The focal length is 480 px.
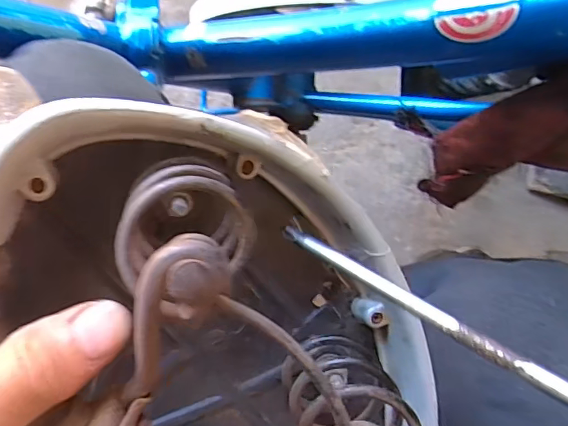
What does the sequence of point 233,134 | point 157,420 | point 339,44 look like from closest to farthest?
point 233,134 < point 157,420 < point 339,44

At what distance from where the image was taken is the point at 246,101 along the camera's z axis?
0.392 meters

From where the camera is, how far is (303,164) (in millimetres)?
184

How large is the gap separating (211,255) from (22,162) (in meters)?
0.067

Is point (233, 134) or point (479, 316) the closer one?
point (233, 134)

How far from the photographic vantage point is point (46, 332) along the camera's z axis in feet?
0.430

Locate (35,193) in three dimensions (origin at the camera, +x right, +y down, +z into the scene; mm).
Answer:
(-82, -6, 145)

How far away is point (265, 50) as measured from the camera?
0.926ft

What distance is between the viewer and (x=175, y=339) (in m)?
0.202

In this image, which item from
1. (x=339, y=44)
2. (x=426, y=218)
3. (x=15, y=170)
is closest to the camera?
(x=15, y=170)

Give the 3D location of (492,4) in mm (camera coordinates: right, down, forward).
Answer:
(92, -97, 235)

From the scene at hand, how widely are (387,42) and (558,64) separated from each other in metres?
0.087

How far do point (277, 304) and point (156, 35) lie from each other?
182mm

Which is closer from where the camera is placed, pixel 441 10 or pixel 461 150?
pixel 441 10

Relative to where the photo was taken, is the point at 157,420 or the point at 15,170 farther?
the point at 157,420

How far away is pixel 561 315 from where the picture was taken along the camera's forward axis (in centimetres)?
27.1

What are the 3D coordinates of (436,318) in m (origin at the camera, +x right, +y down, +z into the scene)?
(0.044, 0.031, 0.159)

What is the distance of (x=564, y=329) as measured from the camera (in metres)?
0.268

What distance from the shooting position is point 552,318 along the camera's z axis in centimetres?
27.0

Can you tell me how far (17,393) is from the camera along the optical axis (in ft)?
0.394

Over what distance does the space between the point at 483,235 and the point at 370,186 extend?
17.7cm

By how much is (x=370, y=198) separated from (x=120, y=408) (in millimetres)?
631

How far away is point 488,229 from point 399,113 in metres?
0.488
